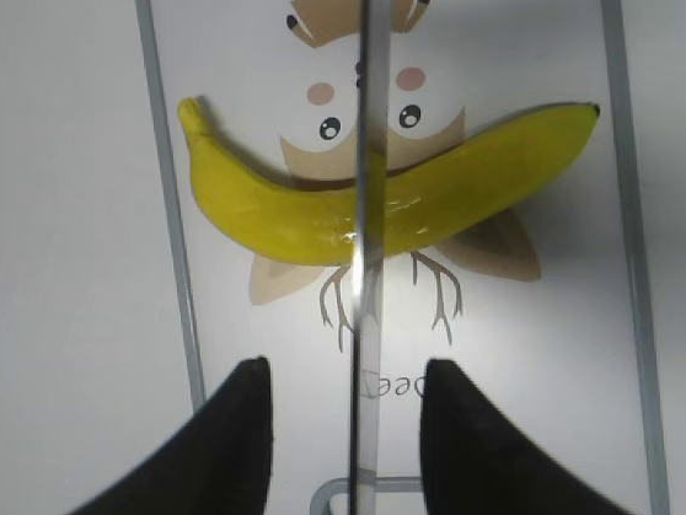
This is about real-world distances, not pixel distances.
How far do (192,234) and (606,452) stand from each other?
8.81 inches

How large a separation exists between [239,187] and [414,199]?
0.257 ft

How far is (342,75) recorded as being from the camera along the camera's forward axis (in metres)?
0.286

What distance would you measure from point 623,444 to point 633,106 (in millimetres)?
152

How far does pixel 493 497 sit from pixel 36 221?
12.52 inches

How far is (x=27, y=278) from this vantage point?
0.334 meters

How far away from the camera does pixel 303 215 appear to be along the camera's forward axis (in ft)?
0.853

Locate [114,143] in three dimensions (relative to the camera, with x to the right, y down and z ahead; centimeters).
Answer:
(-11.9, -6.0, 31.4)

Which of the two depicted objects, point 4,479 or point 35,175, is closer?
point 35,175

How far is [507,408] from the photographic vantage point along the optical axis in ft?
0.948

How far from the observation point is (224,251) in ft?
1.002

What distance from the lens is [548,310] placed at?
0.918ft

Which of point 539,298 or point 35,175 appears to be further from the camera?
point 35,175

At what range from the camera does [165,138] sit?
1.008ft

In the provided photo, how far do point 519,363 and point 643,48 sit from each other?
0.149 meters

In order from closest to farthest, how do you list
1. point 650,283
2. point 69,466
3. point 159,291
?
point 650,283, point 159,291, point 69,466

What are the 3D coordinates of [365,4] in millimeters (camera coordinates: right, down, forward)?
(10, -117, 277)

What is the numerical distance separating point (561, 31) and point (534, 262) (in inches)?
4.04

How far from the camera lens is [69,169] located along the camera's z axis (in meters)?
0.321

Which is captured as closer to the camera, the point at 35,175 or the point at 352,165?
the point at 352,165

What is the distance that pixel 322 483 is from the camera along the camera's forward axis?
1.018 ft

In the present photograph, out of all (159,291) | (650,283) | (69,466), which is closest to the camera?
(650,283)

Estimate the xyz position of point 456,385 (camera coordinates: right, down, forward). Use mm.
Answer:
(20, 22, 105)
